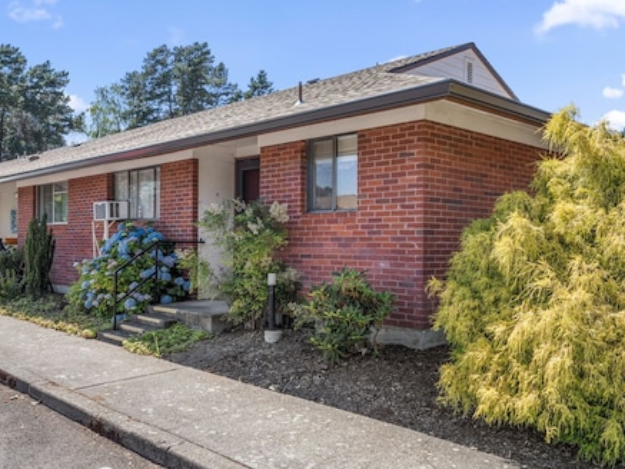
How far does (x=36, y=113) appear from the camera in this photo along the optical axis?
4779cm

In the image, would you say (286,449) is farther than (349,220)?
No

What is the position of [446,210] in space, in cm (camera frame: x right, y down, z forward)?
(158, -27, 635)

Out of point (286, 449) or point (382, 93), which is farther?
point (382, 93)

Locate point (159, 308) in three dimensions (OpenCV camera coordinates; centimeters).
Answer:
(-235, 113, 837)

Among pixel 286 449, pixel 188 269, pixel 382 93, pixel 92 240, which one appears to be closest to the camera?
pixel 286 449

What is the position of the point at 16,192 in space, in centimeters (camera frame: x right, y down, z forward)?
(-794, -112, 1483)

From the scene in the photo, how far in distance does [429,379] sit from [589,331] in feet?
6.20

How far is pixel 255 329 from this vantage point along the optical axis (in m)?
7.25

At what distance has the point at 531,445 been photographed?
3.72 meters

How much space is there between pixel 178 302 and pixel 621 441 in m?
7.04

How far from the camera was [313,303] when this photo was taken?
5942mm

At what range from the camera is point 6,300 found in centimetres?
1148

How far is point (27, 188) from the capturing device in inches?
550

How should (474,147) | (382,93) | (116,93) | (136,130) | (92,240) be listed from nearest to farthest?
(382,93) < (474,147) < (92,240) < (136,130) < (116,93)

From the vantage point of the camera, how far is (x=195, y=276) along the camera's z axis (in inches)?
330

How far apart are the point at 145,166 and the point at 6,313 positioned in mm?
3751

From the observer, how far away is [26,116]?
4746 cm

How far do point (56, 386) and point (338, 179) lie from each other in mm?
3962

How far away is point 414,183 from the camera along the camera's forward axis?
20.1ft

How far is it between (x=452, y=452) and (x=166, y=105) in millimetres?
48950

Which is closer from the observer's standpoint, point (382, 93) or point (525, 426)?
point (525, 426)

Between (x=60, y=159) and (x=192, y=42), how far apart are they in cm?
3837
